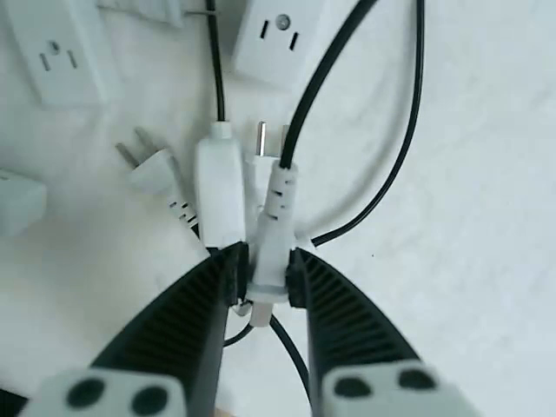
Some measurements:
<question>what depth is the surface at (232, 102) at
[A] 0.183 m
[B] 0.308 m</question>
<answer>A</answer>
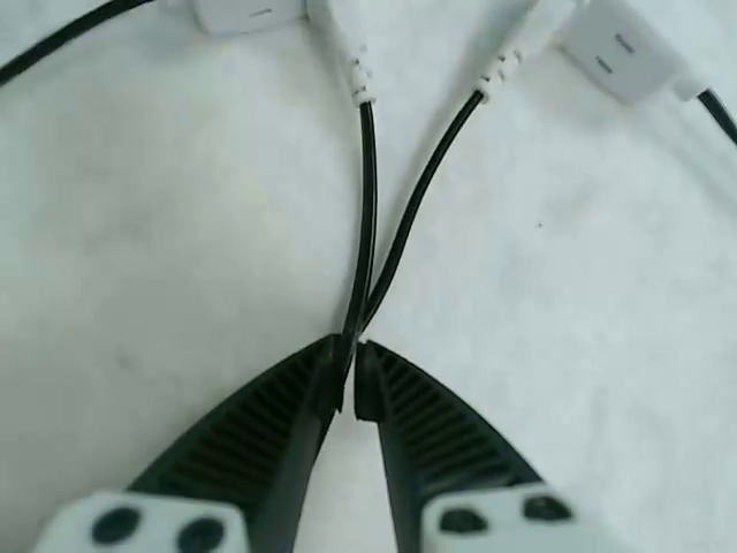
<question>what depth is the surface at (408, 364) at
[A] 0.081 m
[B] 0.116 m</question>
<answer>B</answer>
